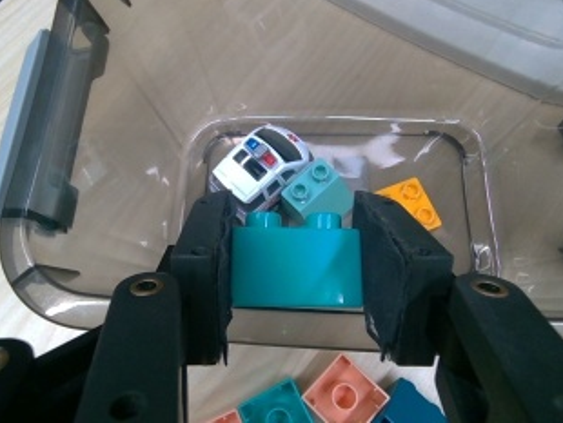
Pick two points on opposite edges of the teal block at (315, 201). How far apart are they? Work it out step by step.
Actual span ≈ 3.3 cm
Edge pixels: (297, 220), (338, 179)
Apparent span = sqrt((338 - 297)^2 + (220 - 179)^2) = 58 px
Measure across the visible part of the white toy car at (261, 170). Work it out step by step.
Actual span ≈ 3.5 cm
Edge pixels: (237, 146), (280, 189)
Apparent span = sqrt((280 - 237)^2 + (189 - 146)^2) = 61 px
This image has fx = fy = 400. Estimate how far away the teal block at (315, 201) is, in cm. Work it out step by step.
Distance = focal length * actual span / apparent span = 400 * 3.3 / 58 = 22.8 cm
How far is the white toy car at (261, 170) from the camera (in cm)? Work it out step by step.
Distance = focal length * actual span / apparent span = 400 * 3.5 / 61 = 23.0 cm
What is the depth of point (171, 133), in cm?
25.2
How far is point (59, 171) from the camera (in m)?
0.15
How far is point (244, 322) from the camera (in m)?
0.11
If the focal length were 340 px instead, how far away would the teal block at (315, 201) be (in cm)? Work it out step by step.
Distance = focal length * actual span / apparent span = 340 * 3.3 / 58 = 19.3 cm
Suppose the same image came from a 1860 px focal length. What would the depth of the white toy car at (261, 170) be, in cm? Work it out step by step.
Distance = focal length * actual span / apparent span = 1860 * 3.5 / 61 = 106.7 cm
